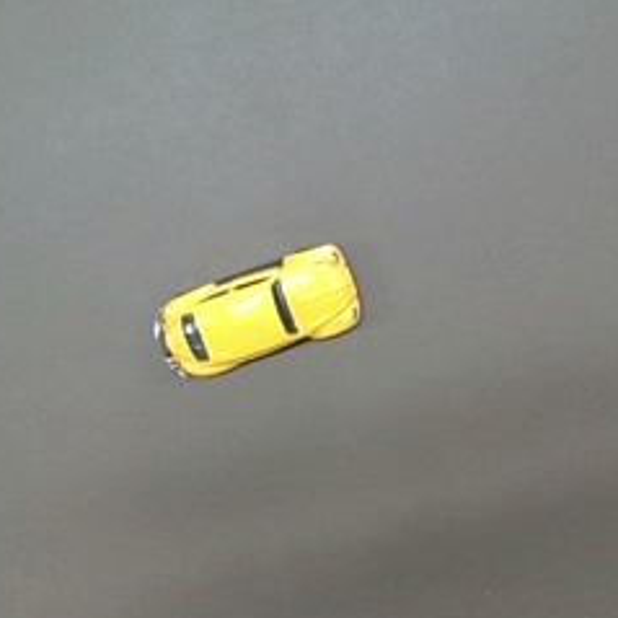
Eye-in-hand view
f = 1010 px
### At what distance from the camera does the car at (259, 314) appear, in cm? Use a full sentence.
The z-distance from the camera to the car at (259, 314) is 51.9 centimetres.

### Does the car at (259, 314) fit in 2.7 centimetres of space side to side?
No.

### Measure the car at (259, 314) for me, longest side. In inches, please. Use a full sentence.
Based on the photo, the length of the car at (259, 314) is estimated at 4.3 inches.

